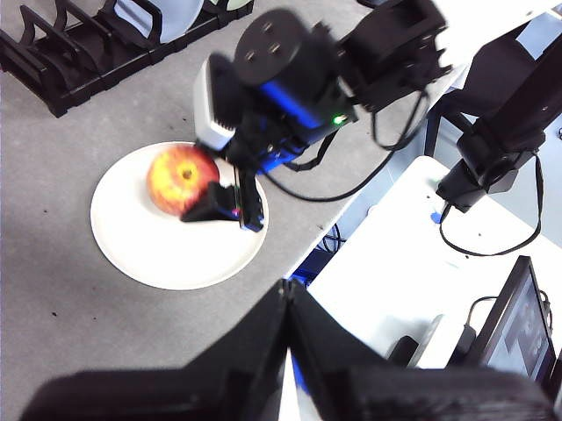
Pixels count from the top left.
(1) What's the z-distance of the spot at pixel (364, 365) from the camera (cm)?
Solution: 7.8 centimeters.
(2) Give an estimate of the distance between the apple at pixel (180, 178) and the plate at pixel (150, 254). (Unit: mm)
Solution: 109 millimeters.
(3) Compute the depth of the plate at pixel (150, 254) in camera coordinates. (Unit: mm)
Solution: 448 millimeters.
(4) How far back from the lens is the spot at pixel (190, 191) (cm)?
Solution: 39.4 centimeters.
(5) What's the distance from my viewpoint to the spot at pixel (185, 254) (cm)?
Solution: 45.8 centimeters.
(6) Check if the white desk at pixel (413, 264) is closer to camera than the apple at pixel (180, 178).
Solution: No.
